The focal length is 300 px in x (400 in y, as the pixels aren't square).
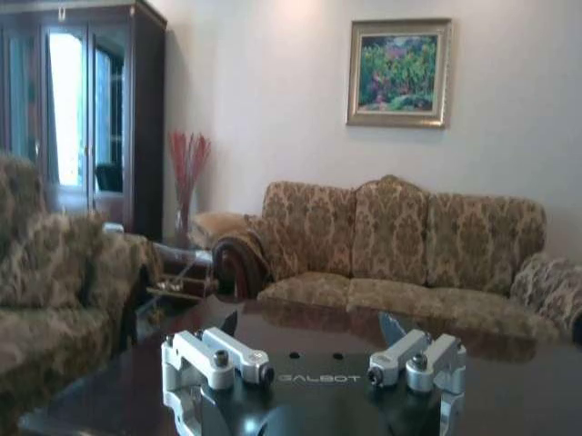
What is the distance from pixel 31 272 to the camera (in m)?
1.299

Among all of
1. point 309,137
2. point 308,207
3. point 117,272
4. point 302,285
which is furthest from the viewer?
point 309,137

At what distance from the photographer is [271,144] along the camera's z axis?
272.2cm

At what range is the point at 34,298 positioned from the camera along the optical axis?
4.100ft

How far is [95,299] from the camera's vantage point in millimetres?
1349

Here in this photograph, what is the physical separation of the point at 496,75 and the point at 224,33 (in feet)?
7.704

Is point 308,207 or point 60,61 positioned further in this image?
point 60,61

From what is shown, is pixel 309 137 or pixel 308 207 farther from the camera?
pixel 309 137

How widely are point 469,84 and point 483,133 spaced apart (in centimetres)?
31.4

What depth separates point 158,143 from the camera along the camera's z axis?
2.871m

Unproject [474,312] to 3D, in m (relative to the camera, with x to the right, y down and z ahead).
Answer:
(0.973, 0.375, 1.575)

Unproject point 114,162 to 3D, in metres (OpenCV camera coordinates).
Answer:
(-1.614, -0.391, 2.656)

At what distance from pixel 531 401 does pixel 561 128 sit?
2.203 metres

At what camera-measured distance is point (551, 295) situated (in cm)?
160.1

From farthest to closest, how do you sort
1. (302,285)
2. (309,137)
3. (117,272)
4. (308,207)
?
(309,137) → (308,207) → (302,285) → (117,272)

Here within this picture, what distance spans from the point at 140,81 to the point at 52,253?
1658 mm

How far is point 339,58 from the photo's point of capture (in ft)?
8.394

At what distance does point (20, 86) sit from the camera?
2.871m

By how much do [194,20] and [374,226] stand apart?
2.246 m

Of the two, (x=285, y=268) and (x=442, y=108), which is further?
(x=442, y=108)

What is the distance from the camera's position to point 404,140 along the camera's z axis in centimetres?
247.5

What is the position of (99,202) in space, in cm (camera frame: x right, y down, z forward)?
(-174.5, -12.1, 265.5)

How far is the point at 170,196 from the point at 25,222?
1499 mm
